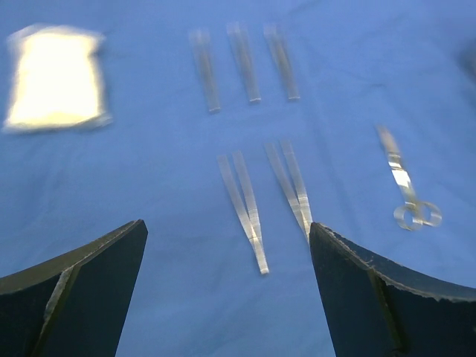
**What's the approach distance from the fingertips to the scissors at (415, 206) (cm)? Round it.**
Around 12 cm.

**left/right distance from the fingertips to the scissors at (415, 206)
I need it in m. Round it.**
Right 0.21 m.

